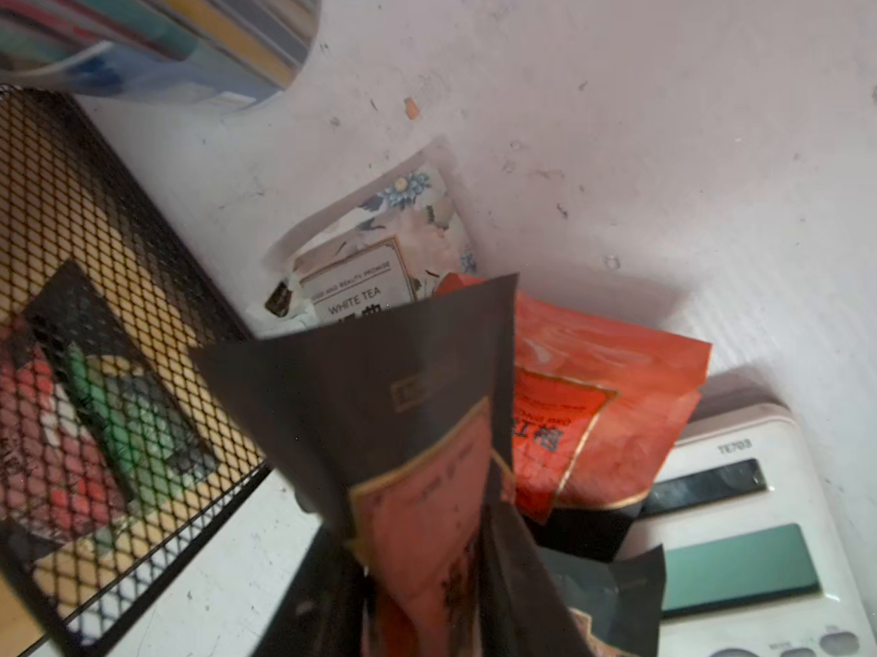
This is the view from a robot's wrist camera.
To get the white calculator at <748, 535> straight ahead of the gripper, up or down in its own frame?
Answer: down
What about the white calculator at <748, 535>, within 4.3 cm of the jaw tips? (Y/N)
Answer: N
